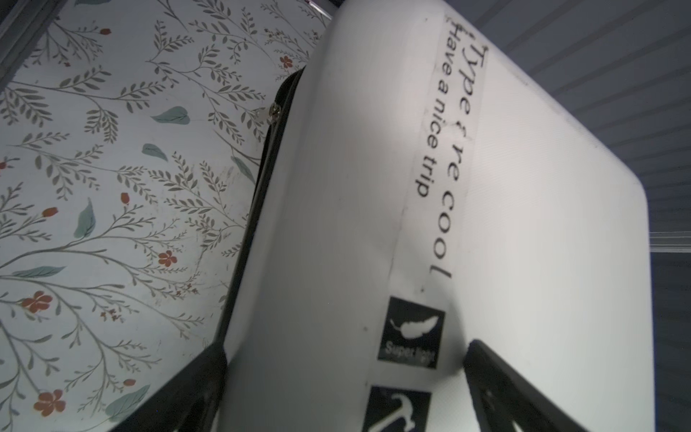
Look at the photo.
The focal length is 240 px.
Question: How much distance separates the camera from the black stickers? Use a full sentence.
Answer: Along the camera's viewing axis, the black stickers are 0.089 m out.

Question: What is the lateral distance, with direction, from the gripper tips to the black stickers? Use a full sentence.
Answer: The left/right gap between the gripper fingers and the black stickers measures 0.025 m right.

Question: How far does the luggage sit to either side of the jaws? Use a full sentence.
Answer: The left-right offset of the luggage with respect to the end effector is 0.062 m right.

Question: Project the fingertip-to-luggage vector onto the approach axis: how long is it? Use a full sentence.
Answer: Only counting the approach direction, the luggage is forward of the fingertip plane by 0.030 m.

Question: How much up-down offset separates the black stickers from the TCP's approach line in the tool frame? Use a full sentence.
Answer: To bring the jaws onto the black stickers vertically in the wrist view, the gripper should travel 0.012 m up.

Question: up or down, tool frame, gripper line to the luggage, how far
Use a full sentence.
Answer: On the wrist cam picture, the luggage is away from where the fingers aim, vertically, by 0.038 m up.

